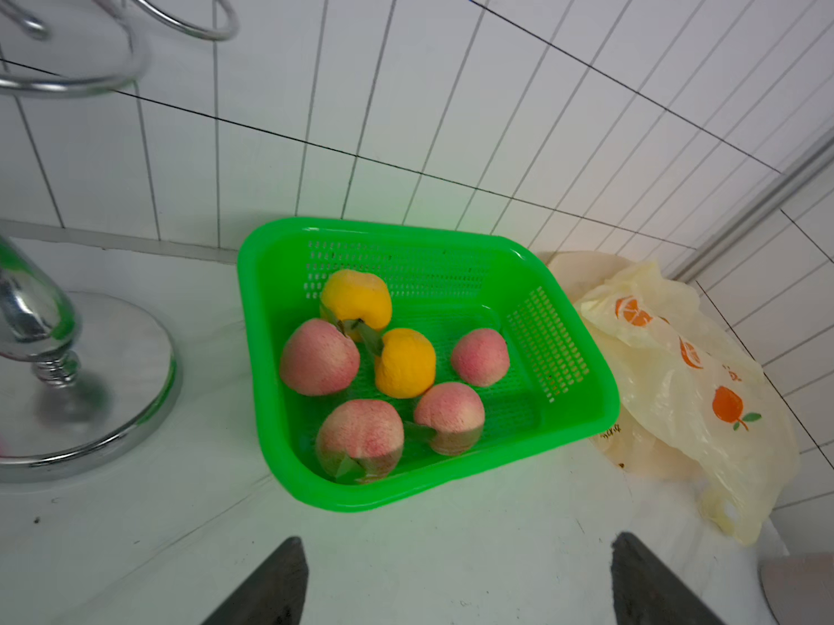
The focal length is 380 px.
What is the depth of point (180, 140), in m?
0.350
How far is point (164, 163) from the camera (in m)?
0.361
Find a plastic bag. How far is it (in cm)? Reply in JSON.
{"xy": [700, 396], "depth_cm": 45.2}
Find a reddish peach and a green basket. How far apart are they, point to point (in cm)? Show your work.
Reddish peach: at (320, 354), depth ~ 32.8 cm
Green basket: at (465, 282), depth ~ 52.2 cm
Difference in the image plane ~ 16.2 cm
Depth difference = 52.2 - 32.8 = 19.4 cm
Distance = sqrt(difference in the image plane**2 + depth difference**2) = sqrt(16.2**2 + 19.4**2) = 25.3 cm
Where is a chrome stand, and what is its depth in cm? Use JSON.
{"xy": [33, 396], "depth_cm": 26.3}
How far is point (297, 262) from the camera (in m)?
0.378
